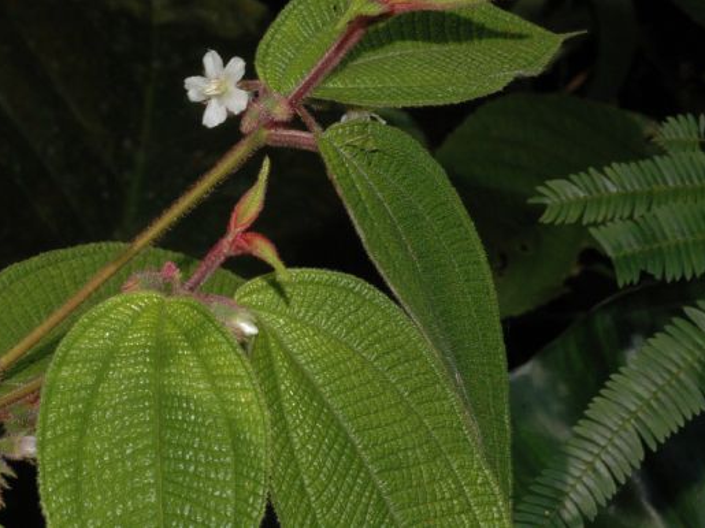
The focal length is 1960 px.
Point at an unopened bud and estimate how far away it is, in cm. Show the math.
Position in the image: (251, 203)
Edges: (234, 233), (270, 164)
Size in pixels = sqrt((270 - 234)**2 + (233 - 164)**2) = 78 px
Physical size ~ 1.3 cm
Distance from the camera = focal length * physical size / size in pixels = 1960 * 1.3 / 78 = 32.7 cm
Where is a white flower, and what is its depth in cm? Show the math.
Position in the image: (219, 88)
Edges: (216, 52), (218, 123)
Size in pixels = sqrt((218 - 216)**2 + (123 - 52)**2) = 71 px
Physical size ~ 1.3 cm
Distance from the camera = focal length * physical size / size in pixels = 1960 * 1.3 / 71 = 35.9 cm
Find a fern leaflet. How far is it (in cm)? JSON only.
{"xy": [635, 188], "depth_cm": 46.8}
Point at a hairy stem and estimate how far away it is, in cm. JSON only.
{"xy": [34, 337], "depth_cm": 35.6}
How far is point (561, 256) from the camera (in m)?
0.594
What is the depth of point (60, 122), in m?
0.590
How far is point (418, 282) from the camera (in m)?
0.335
